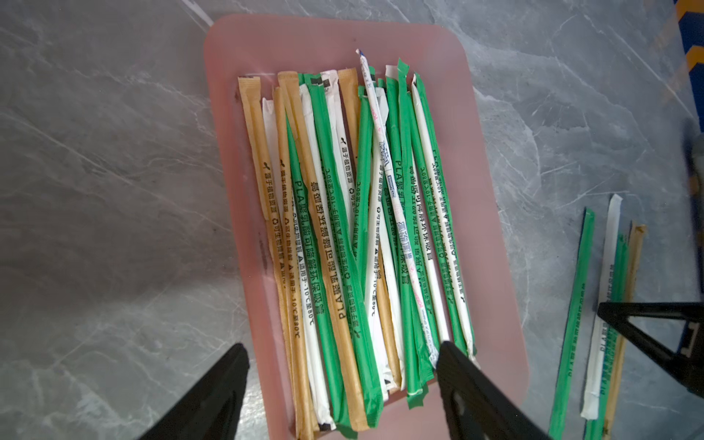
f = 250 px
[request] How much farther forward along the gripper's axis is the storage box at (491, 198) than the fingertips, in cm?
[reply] 11.6 cm
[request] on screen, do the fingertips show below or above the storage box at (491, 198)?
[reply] below
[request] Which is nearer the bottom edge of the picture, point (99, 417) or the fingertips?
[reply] point (99, 417)
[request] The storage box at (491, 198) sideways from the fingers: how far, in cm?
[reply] right 11.5 cm
